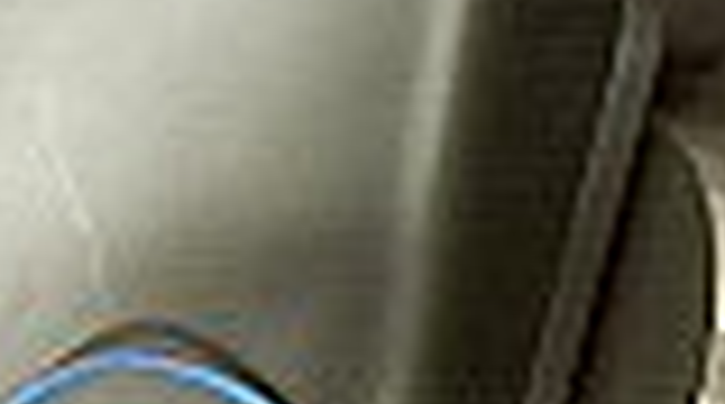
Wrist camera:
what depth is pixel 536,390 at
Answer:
20.3 cm
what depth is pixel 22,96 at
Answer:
21.0 cm
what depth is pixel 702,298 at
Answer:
16.8 cm
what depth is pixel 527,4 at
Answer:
21.7 cm
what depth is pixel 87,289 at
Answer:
21.4 cm
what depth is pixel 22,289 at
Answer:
21.1 cm
